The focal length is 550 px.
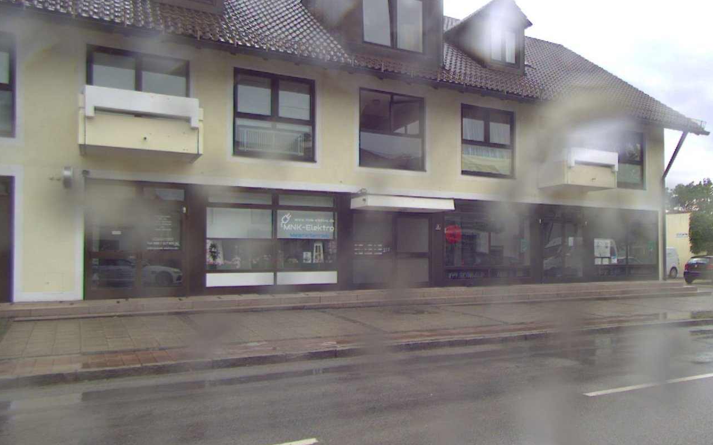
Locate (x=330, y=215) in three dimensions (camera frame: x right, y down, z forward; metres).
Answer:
(-0.71, -0.19, 15.57)

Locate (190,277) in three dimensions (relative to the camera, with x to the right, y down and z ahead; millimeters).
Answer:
(-3987, 1301, 13662)

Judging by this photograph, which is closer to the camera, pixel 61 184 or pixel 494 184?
pixel 61 184

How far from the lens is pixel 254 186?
14.4m

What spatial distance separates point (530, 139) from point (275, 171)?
29.5 ft

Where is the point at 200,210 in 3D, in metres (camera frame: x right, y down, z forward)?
(-3.78, -0.27, 13.83)

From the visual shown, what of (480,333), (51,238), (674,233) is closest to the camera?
(480,333)

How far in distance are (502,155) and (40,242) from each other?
518 inches

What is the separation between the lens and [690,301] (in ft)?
50.5

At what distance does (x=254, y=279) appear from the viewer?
14.3m

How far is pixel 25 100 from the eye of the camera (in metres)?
12.4

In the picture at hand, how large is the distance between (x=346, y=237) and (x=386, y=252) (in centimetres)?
133

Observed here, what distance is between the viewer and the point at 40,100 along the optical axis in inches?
493

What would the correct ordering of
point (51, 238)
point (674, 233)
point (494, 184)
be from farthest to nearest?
point (674, 233) → point (494, 184) → point (51, 238)

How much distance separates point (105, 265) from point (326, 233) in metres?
9.19

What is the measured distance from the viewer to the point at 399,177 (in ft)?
53.2

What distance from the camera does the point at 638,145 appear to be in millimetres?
20736

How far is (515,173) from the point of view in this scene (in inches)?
711

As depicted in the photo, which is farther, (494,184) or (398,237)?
(494,184)

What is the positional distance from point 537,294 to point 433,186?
173 inches

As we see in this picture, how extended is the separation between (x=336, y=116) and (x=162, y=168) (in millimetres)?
4760

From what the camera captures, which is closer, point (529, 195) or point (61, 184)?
point (61, 184)

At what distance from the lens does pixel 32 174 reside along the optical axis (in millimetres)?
12414
